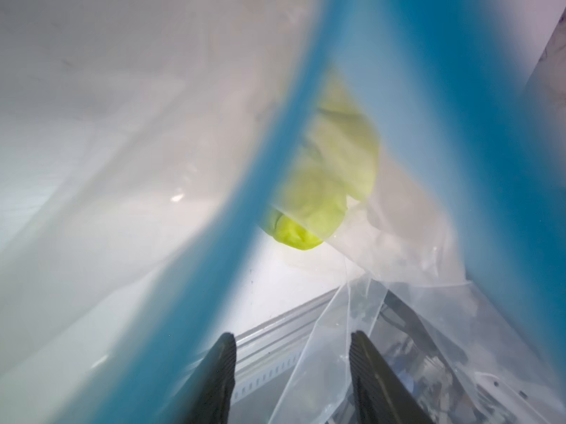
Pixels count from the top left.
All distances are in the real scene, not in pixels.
How much distance lies between point x=100, y=74 and point x=276, y=269, point to point?
20.7 cm
Say the depth of point x=100, y=74.
12.1 cm
Quick sanity check: point x=199, y=212 more than 10 cm out from the camera?
Yes
camera distance: point x=34, y=108 less than point x=227, y=229?
Yes
How far from the camera would you say point x=64, y=183 is?
13.3 cm
Tell me the distance from the viewpoint to point x=276, y=269.
26.5 cm
Q: distance between point x=199, y=212 and point x=34, y=108?
9.7 cm
